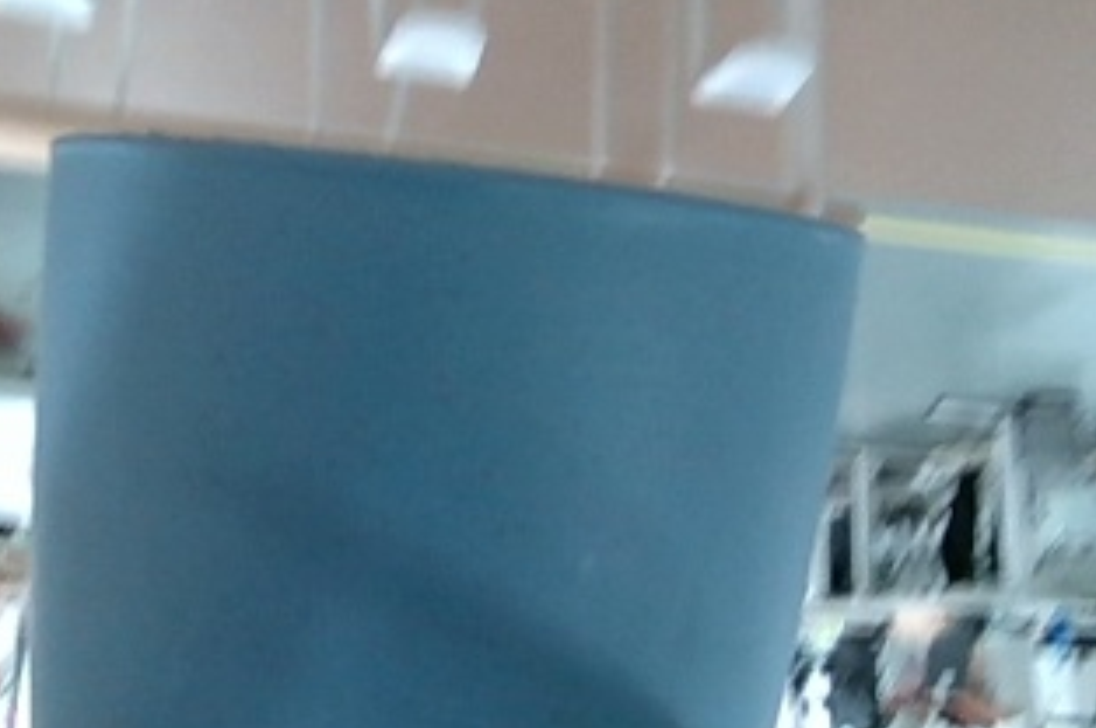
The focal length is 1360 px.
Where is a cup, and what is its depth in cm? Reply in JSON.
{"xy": [428, 645], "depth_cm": 9.6}
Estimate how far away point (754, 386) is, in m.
0.10
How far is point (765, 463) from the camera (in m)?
0.10
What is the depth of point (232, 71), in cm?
66.8
